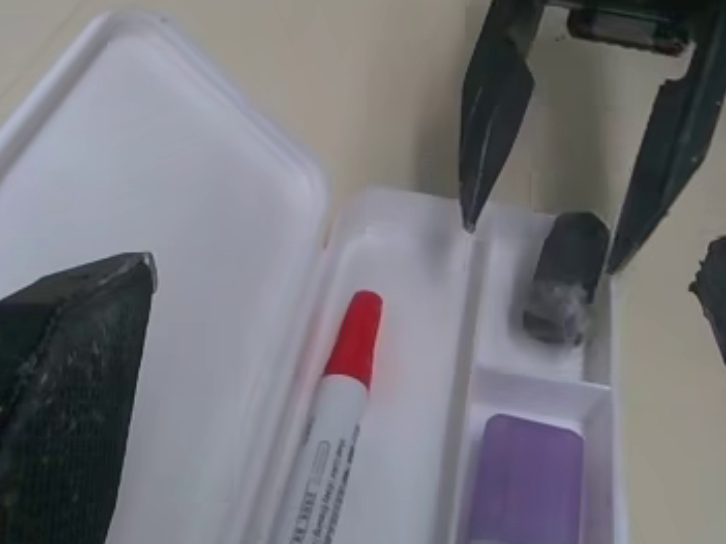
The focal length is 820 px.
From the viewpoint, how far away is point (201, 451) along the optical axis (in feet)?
0.674

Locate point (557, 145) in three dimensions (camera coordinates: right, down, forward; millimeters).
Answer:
(74, -48, 310)

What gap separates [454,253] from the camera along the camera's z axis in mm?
268

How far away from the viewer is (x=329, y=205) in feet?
0.940

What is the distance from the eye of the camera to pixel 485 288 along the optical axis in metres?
0.258

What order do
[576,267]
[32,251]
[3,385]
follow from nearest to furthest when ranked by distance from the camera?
[3,385] < [32,251] < [576,267]

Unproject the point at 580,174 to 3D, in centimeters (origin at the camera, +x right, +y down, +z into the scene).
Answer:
(7.9, -3.6, 30.0)

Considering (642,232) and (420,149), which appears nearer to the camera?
(642,232)

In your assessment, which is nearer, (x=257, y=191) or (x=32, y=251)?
(x=32, y=251)

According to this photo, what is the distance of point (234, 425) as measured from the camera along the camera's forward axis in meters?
0.217

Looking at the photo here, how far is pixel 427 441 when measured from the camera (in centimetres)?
22.4

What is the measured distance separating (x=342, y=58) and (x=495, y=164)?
0.140 metres

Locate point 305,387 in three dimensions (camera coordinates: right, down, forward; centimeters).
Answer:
(-1.6, 3.2, 23.1)

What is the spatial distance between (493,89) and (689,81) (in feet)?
0.167

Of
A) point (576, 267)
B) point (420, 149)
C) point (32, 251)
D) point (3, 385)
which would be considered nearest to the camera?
point (3, 385)

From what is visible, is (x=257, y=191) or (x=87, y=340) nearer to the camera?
(x=87, y=340)

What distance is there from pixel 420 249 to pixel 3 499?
0.211m

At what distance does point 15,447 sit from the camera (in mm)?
65

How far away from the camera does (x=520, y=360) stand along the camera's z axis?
0.795 ft

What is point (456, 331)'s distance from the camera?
247 mm

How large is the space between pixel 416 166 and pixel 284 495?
13.7 cm

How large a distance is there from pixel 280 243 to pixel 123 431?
0.162 meters

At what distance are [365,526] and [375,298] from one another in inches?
2.64
